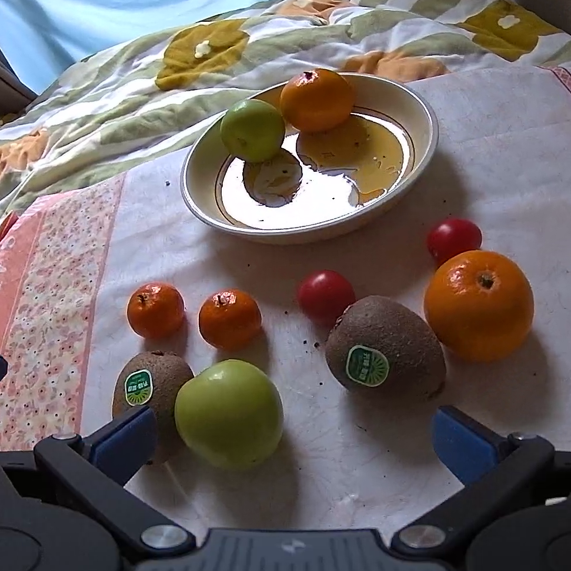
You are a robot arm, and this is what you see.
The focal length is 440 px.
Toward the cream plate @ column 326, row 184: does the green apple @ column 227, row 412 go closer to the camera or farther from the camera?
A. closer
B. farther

B

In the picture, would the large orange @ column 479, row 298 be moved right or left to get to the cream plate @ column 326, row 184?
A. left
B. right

A

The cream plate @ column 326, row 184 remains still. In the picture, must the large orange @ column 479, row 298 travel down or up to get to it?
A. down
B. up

B

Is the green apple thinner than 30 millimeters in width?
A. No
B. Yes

A

